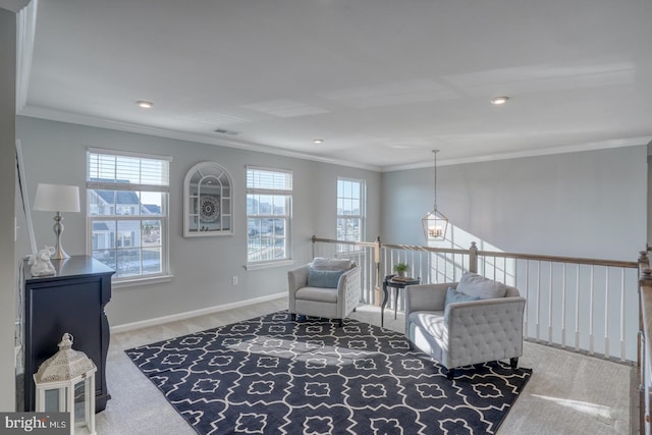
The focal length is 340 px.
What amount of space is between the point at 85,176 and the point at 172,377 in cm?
248

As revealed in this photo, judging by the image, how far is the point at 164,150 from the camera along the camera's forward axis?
4.50 metres

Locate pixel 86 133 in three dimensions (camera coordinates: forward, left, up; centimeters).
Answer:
(390, 273, 95)

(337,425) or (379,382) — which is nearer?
(337,425)

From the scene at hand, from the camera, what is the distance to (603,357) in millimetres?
3486

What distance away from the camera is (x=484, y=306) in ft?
9.71

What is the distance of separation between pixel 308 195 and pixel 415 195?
2.45 m

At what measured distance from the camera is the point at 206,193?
4.89m

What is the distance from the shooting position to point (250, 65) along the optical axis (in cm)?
252

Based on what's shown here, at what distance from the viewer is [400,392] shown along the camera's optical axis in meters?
2.77

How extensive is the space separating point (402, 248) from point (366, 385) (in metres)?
2.55

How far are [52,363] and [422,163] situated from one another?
21.5 ft

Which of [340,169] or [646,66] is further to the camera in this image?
[340,169]

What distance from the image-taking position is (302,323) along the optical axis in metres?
4.46

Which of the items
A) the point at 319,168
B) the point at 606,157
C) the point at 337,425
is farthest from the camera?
the point at 319,168

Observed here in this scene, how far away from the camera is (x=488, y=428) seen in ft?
7.55

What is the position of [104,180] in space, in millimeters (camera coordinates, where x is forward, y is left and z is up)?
(4051, 2616, 433)

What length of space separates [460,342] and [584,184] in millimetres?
3925

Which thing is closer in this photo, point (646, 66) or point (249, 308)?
point (646, 66)

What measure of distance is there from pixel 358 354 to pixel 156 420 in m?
1.88

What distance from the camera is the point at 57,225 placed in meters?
2.87

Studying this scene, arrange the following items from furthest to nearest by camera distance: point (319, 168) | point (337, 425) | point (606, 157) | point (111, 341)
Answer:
point (319, 168), point (606, 157), point (111, 341), point (337, 425)

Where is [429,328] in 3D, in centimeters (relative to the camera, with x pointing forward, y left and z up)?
(320, -96, -104)
